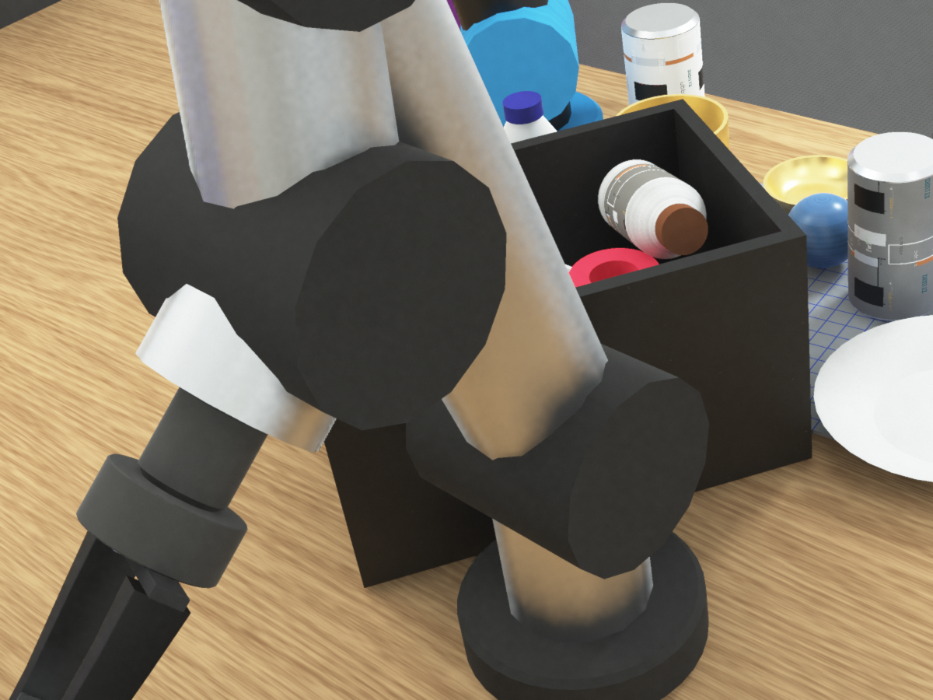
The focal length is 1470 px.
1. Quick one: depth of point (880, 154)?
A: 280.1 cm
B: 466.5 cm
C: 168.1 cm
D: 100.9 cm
D
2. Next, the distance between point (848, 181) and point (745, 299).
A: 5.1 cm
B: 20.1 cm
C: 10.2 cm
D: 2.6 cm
B
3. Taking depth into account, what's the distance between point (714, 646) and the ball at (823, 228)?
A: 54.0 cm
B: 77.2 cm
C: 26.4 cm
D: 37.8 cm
D
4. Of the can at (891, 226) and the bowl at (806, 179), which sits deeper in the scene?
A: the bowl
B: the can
A
